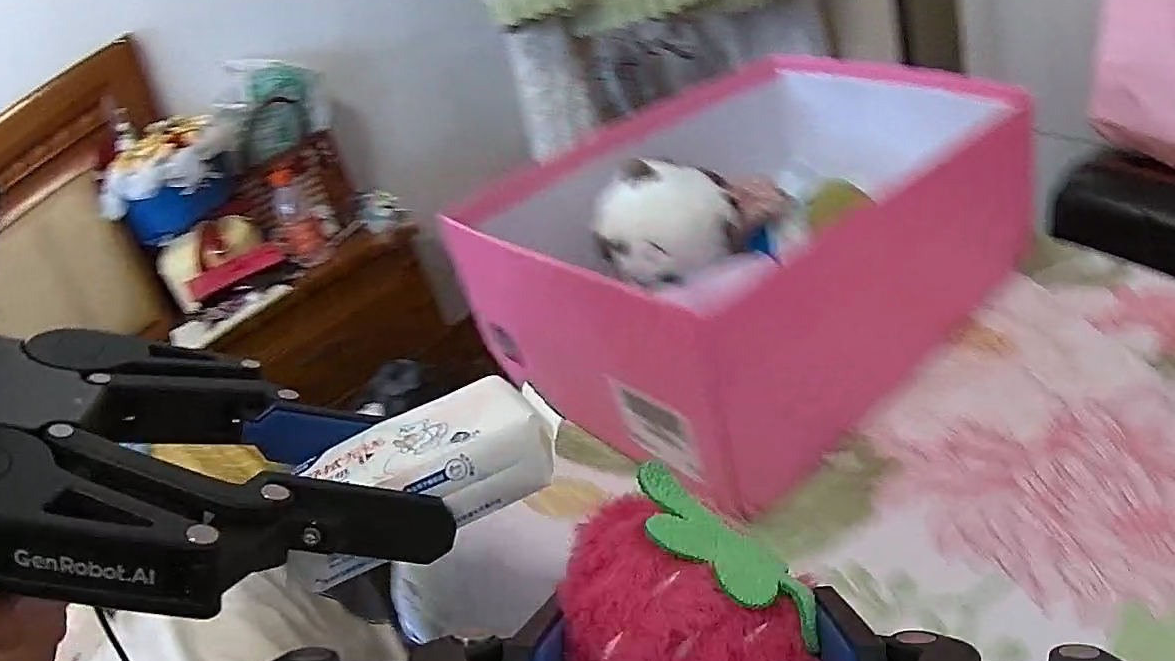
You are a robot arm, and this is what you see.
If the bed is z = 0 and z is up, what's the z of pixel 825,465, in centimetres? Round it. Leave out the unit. 0
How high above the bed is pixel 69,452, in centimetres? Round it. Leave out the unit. 18
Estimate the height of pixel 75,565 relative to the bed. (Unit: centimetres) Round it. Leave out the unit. 17
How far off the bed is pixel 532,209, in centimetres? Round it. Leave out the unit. 9
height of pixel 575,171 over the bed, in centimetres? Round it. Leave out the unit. 10
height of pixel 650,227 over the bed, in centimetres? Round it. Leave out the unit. 8
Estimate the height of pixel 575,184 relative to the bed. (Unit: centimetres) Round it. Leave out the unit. 9
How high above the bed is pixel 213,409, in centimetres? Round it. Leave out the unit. 15
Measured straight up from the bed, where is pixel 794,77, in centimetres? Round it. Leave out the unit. 10
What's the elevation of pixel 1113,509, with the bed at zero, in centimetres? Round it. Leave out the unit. 0
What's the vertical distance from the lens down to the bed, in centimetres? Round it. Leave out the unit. 24
